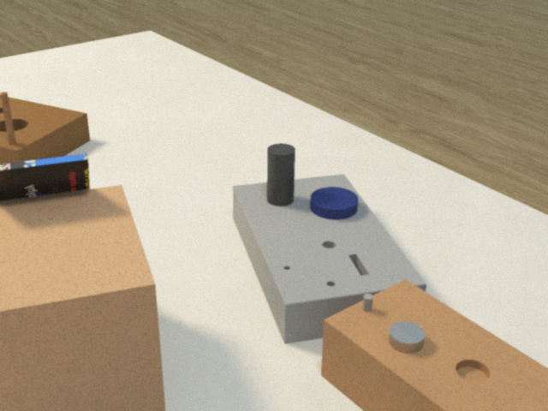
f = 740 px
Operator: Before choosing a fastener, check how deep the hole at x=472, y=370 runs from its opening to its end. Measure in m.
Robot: 0.005m
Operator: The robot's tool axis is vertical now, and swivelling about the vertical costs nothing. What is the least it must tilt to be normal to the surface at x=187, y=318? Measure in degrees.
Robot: 0 deg
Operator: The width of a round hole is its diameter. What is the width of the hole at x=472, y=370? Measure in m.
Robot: 0.016m
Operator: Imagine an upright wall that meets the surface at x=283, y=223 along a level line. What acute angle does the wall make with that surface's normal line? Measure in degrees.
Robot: 0 deg
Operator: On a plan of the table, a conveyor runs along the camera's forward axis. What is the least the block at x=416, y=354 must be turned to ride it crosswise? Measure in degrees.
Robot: 52 deg
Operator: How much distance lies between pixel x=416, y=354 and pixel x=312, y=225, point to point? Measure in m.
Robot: 0.150m
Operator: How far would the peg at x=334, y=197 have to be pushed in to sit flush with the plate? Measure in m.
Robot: 0.008m
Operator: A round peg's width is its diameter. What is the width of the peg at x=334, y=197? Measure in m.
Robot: 0.034m
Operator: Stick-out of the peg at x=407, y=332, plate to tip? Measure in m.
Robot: 0.006m
